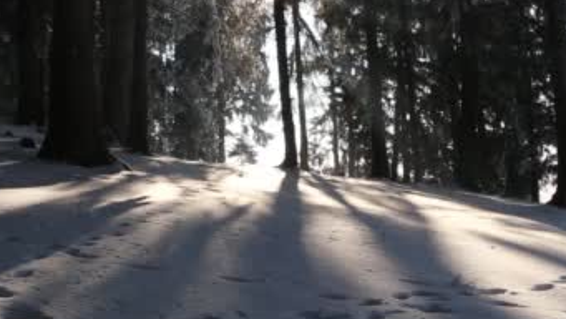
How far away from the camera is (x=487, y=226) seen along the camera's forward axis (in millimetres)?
6250

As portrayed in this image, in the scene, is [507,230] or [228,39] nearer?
[507,230]

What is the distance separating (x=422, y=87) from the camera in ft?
62.0

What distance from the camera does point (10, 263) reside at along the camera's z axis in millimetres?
3221

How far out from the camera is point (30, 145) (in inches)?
379

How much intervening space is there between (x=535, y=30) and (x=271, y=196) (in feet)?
34.9

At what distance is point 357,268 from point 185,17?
46.6 feet

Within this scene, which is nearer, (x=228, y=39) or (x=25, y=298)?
(x=25, y=298)

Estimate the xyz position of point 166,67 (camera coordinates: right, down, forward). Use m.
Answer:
(-4.23, -3.36, 20.65)

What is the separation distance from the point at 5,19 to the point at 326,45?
980cm

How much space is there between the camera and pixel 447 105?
18.0 meters

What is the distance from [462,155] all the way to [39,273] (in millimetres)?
12675

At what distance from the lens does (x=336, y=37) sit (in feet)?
55.0

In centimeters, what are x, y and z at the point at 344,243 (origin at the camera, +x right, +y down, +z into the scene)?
(48, 65, 458)

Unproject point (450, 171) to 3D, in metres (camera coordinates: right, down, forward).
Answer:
(5.21, 0.36, 18.22)

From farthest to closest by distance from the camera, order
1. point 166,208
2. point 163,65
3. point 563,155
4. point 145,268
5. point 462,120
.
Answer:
point 163,65
point 462,120
point 563,155
point 166,208
point 145,268

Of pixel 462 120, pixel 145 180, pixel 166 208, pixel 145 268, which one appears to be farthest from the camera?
pixel 462 120

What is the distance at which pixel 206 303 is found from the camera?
2.89 metres

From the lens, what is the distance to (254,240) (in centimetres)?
450

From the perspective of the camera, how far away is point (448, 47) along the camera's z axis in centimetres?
1539

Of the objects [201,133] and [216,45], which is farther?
[201,133]

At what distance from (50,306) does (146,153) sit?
399 inches

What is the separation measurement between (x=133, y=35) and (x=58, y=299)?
11871mm
